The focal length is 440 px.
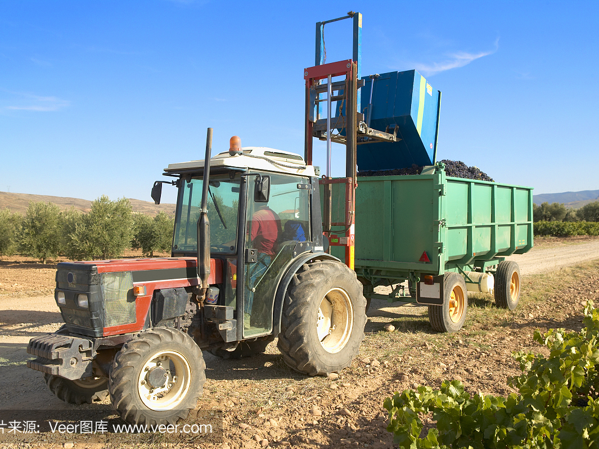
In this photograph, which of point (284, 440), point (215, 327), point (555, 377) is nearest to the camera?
point (555, 377)

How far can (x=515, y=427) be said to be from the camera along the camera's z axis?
240 cm

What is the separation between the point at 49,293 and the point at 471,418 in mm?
11332

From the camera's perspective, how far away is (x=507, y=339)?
6.35 metres

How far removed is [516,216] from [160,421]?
7895mm

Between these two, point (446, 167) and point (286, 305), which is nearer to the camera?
point (286, 305)

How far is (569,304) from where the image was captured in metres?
8.79

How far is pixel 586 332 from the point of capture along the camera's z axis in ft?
10.8

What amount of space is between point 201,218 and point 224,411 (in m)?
1.79

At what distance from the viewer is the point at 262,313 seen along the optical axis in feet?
15.1

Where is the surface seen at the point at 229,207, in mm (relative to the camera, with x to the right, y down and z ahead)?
(-709, -172, 4480)

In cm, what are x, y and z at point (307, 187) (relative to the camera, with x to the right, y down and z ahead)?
(9, -44, 516)

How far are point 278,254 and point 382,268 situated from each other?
2.67m

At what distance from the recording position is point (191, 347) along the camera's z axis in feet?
12.5

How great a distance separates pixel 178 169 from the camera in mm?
4728

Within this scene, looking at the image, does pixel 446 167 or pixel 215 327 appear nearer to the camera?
pixel 215 327

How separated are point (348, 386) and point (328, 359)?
381 millimetres

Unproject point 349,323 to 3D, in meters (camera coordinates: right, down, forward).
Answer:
(0.61, 1.20, 5.32)

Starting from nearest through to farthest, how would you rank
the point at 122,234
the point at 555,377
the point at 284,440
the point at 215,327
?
the point at 555,377 → the point at 284,440 → the point at 215,327 → the point at 122,234

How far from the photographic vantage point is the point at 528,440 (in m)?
2.42

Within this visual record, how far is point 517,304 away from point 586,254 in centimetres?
1382

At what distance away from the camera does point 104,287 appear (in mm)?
3715

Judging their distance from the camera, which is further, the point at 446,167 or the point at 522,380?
the point at 446,167
